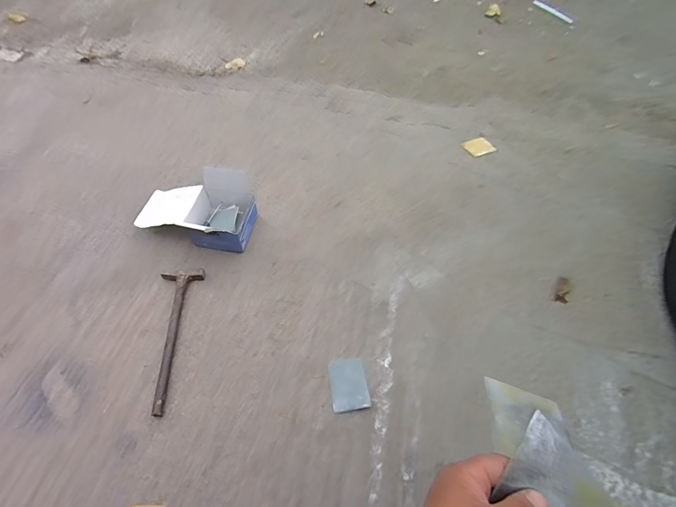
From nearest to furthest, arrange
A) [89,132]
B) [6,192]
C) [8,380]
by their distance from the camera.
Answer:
[8,380], [6,192], [89,132]

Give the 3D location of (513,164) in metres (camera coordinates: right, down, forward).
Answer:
(0.566, -0.289, 1.115)

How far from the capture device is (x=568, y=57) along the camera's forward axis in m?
1.65

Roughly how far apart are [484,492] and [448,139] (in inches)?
43.79

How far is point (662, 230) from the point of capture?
96.4cm

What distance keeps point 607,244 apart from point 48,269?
4.669 feet

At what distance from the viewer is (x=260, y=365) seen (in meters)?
0.71

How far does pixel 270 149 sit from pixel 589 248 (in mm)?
960

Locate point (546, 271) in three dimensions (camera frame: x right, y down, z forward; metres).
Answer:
(0.539, 0.046, 0.891)

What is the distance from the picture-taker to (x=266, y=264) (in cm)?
85.6

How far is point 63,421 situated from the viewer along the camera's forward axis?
2.084ft

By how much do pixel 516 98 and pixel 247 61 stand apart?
115.9cm

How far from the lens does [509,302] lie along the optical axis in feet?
2.70

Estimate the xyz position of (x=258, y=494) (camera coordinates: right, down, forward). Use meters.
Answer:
(-0.135, 0.406, 0.583)

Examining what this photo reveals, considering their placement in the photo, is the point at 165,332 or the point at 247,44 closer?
the point at 165,332

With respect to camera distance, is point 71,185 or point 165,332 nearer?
point 165,332

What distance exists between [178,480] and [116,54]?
5.576 ft

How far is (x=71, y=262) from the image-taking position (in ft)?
2.74

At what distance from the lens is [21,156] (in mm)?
1046

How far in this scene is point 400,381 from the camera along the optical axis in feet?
2.31

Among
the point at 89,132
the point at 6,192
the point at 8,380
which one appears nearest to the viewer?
the point at 8,380

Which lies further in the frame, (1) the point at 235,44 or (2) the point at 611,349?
(1) the point at 235,44

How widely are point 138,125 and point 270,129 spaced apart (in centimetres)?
43.4
